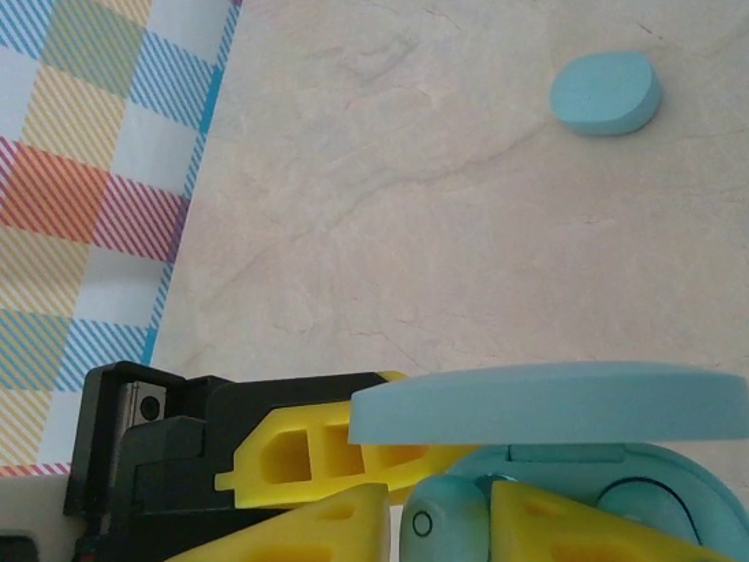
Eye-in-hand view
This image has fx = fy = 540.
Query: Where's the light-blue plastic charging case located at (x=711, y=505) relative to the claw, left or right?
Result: Right
